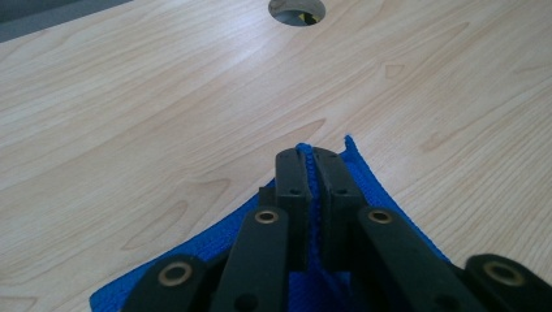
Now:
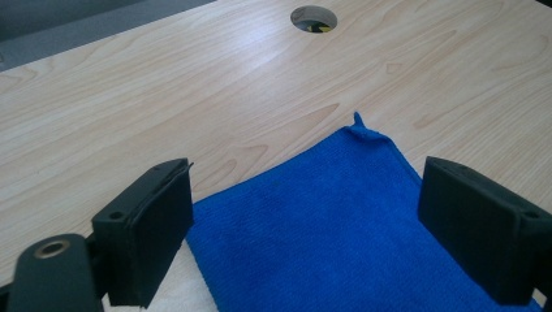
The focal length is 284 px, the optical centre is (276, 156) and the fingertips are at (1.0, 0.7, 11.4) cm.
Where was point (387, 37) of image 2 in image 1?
[386, 30]
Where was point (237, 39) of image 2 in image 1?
[201, 35]
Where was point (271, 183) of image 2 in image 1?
[224, 241]
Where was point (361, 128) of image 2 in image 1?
[353, 154]
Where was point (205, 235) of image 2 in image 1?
out of view
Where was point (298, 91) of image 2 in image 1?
[274, 103]
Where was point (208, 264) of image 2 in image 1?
out of view
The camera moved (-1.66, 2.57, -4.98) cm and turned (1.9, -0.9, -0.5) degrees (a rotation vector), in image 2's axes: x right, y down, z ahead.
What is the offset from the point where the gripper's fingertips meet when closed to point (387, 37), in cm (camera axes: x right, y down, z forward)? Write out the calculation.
Match in image 1: (386, 30)
Lens distortion: small
Without the rotation = (386, 30) rotated by (-1.9, 0.9, 0.5) degrees = (391, 41)
Parallax in x = 391 − 387 = 4 px, too small to triangulate
Estimated depth ≈ 28.4 cm
Right of the camera = (x − centre x) × depth ÷ focal length = (387 − 276) × 28.4 ÷ 284 = 11.1 cm
Down from the camera = (y − centre y) × depth ÷ focal length = (37 − 156) × 28.4 ÷ 284 = -11.9 cm
Offset = (right, down, depth) − fingertips = (11.1, -11.9, 28.4) − (1.0, 0.7, 11.4) = (10.1, -12.6, 17.0) cm
Would closing now pinch that exact spot? no
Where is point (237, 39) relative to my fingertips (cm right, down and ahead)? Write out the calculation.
Match in image 1: (201, 35)
Lens distortion: small
Without the rotation = (201, 35) rotated by (-1.9, 0.9, 0.5) degrees = (208, 46)
Parallax in x = 208 − 237 = -29 px
Pixels from centre = 208 − 276 = -68 px
Depth = (focal length × move right − pixels from centre × move ahead) ÷ parallax = (284 × (-1.66) − (-68) × (-4.98)) ÷ (-29) = (-471.44 − 338.64) ÷ (-29) = -810.08 ÷ (-29) = 27.9 cm
Right of the camera = (x − centre x) × depth ÷ focal length = (237 − 276) × 27.9 ÷ 284 = -3.8 cm
Down from the camera = (y − centre y) × depth ÷ focal length = (39 − 156) × 27.9 ÷ 284 = -11.5 cm
Offset = (right, down, depth) − fingertips = (-3.8, -11.5, 27.9) − (1.0, 0.7, 11.4) = (-4.8, -12.2, 16.5) cm
Would closing now pinch that exact spot? no
